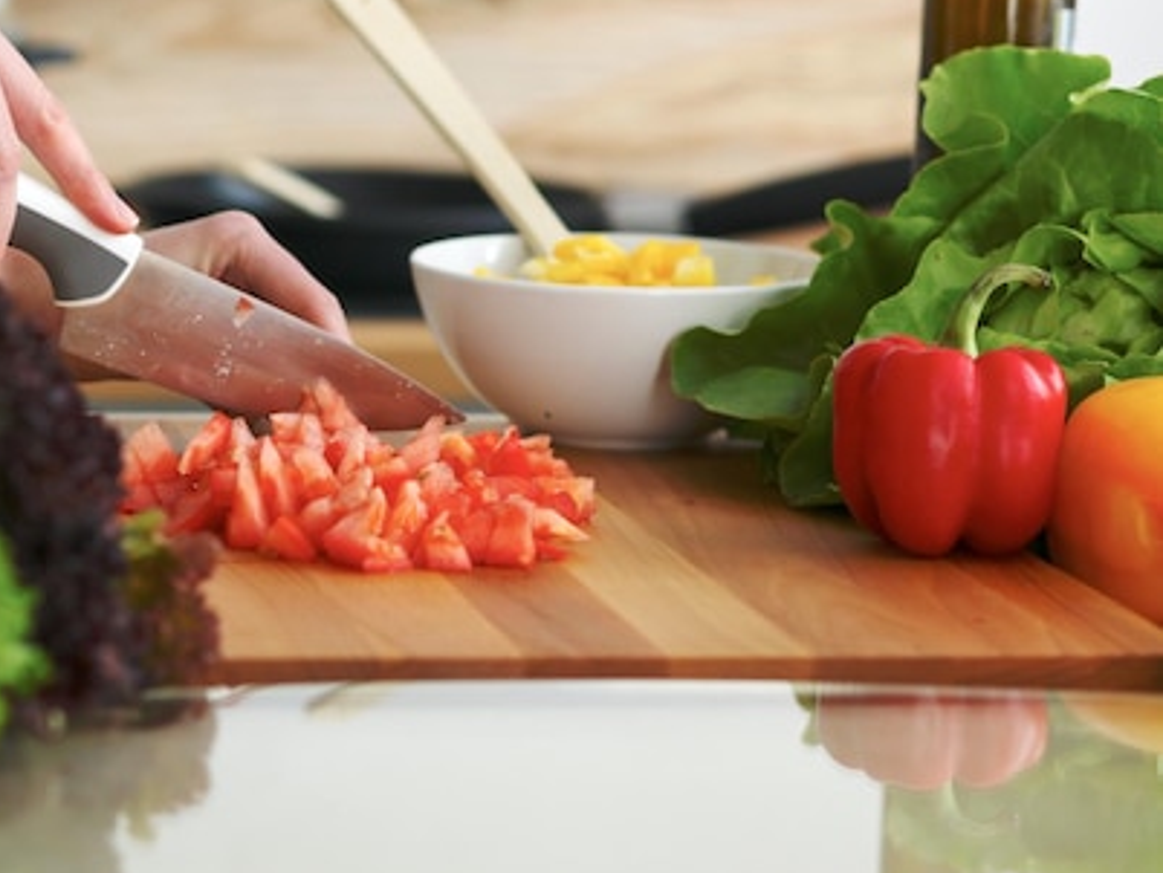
Operator: Tell me the distance between the camera and the kitchen knife.
Robot: I'd estimate 1.36 meters.
Operator: Estimate the camera's range to the white ceramic bowl.
Robot: Roughly 1.43 meters.
Operator: Checking: how far is the surface at (105, 799) from my camera right now?
Robot: 1.03 meters or so.
Operator: Calculate the distance from the surface at (128, 267) to the white ceramic bowl at pixel (588, 336).
Robot: Roughly 0.19 meters.
